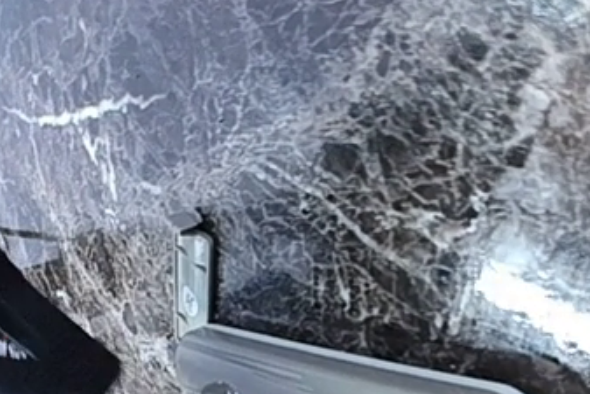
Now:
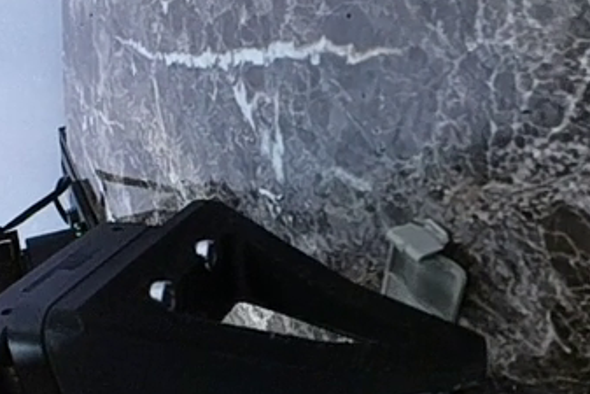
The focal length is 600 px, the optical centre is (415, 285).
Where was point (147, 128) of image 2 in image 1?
[32, 180]
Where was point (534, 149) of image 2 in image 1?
[228, 143]
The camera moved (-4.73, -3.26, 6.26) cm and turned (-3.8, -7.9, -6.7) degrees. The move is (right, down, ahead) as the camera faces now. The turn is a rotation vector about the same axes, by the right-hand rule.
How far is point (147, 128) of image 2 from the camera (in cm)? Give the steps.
Same point in image 1: (32, 180)
Lens distortion: too large to triangulate
Depth ≈ 29.1 cm
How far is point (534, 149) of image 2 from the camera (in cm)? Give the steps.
Same point in image 1: (228, 143)
Lens distortion: too large to triangulate
Depth ≈ 10.5 cm
